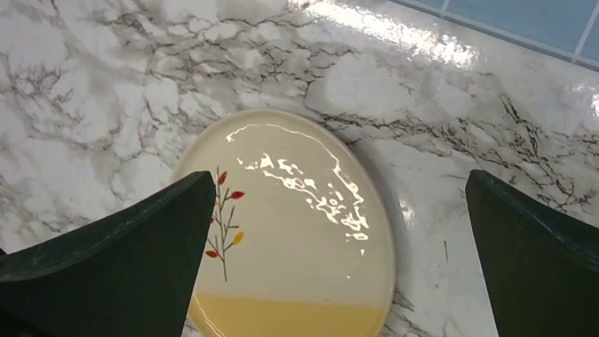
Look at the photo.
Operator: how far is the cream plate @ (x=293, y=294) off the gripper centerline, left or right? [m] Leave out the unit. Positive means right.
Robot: -0.041
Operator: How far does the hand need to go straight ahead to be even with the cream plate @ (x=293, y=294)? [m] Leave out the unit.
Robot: 0.037
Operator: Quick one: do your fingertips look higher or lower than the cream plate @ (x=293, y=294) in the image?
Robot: higher
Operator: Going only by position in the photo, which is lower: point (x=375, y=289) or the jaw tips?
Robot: point (x=375, y=289)
